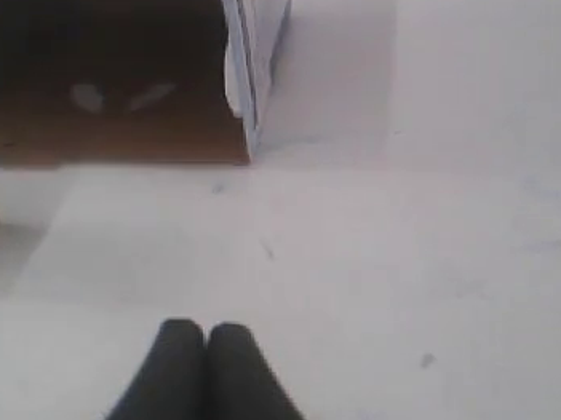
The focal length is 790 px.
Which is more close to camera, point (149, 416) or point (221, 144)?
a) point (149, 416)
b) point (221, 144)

a

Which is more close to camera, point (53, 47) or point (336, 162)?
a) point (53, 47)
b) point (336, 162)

b

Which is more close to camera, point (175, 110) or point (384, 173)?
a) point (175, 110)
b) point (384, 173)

b

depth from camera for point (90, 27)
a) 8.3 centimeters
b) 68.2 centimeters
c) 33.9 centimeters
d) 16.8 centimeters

b

